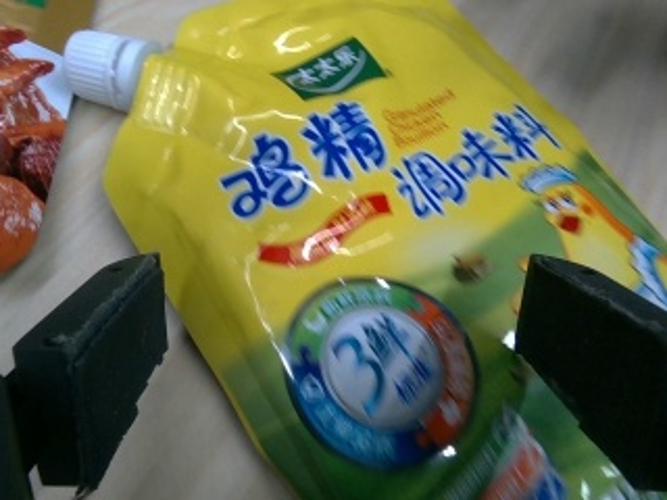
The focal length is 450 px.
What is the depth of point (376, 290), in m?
0.104
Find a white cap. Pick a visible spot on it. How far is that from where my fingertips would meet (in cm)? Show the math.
Where the fingertips would meet: pixel (343, 276), depth ~ 11.2 cm
White cap: pixel (105, 57), depth ~ 12.6 cm
Forward = object depth - fingertip depth = 12.6 - 11.2 = 1.4 cm
Right of the fingertips ~ -6.5 cm
Down from the fingertips ~ -6.0 cm
Straight-line distance = sqrt(forward**2 + right**2 + down**2) = sqrt(1.4**2 + (-6.5)**2 + (-6.0)**2) = 9.0 cm
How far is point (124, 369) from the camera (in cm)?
7.4
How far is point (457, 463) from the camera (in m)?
0.088
